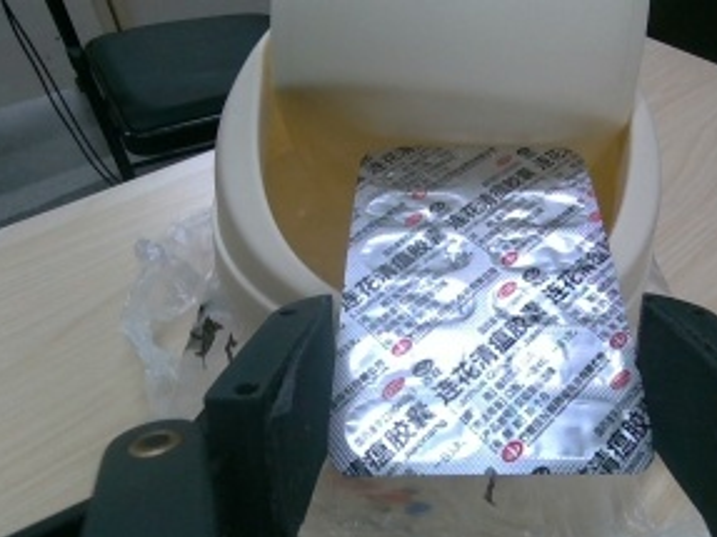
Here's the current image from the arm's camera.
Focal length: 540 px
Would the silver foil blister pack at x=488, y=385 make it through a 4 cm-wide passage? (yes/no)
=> No.
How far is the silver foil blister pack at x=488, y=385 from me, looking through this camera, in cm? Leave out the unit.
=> 9.3
